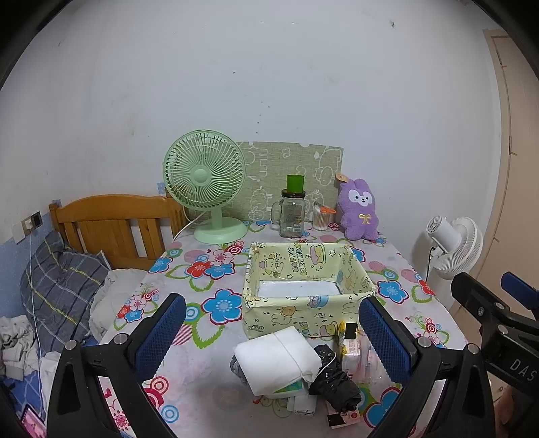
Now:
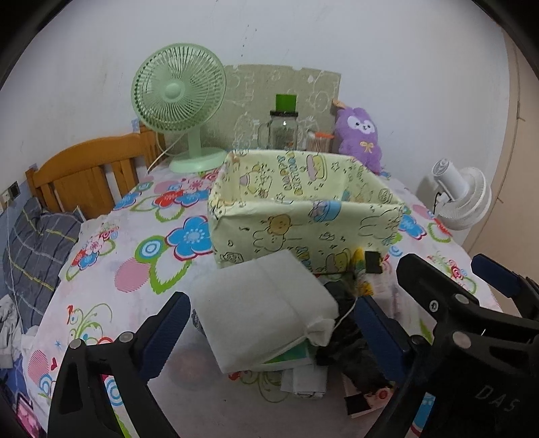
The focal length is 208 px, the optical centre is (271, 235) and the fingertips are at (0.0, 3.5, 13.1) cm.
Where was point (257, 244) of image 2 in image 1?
[274, 321]
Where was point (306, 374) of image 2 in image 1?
[303, 400]
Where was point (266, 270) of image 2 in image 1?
[280, 340]
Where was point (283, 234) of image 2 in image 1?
[291, 315]
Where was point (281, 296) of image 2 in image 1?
[288, 355]
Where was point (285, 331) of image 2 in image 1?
[290, 374]
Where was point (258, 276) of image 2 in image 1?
[275, 343]
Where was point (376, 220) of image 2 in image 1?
[354, 304]
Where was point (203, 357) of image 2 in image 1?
[236, 390]
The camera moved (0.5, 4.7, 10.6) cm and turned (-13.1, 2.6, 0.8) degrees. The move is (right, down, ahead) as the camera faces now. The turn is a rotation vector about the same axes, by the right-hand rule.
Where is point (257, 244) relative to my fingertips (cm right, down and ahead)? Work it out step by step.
Match in image 1: (274, 321)
Lens distortion: too large to triangulate
Estimated depth ≈ 19.3 cm
Right of the camera = (x − centre x) × depth / focal length = (257 − 271) × 19.3 / 208 = -1.3 cm
Down from the camera = (y − centre y) × depth / focal length = (244 − 235) × 19.3 / 208 = 0.8 cm
From the fingertips = (right, down, depth) − fingertips = (-1.3, 0.8, 19.3) − (0.0, 3.5, 13.1) = (-1.3, -2.7, 6.2) cm
Between the fingers? no
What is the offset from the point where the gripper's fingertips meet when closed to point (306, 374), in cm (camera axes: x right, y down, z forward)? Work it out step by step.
Match in image 1: (303, 400)
Lens distortion: too large to triangulate
Estimated depth ≈ 13.4 cm
Right of the camera ≈ 2.7 cm
Down from the camera ≈ 10.8 cm
From the fingertips = (right, down, depth) − fingertips = (2.7, 10.8, 13.4) − (0.0, 3.5, 13.1) = (2.7, 7.3, 0.3) cm
Between the fingers? no
